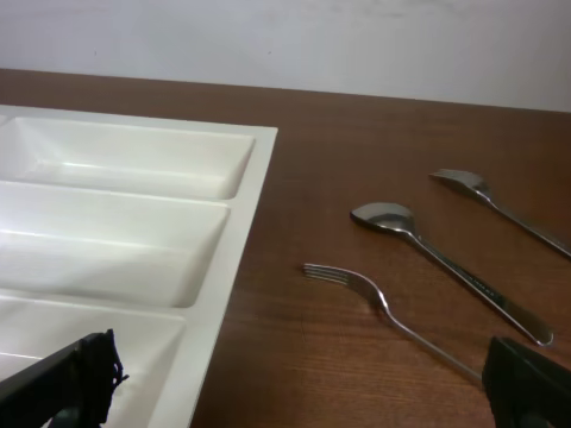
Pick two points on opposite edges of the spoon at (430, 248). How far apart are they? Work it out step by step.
True size ≈ 17.8 cm
Edges: (365, 204), (549, 328)
Apparent size = sqrt((549 - 365)^2 + (328 - 204)^2) = 222 px
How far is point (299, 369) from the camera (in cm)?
25.0
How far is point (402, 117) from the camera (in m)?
0.537
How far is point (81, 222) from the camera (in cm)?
31.7
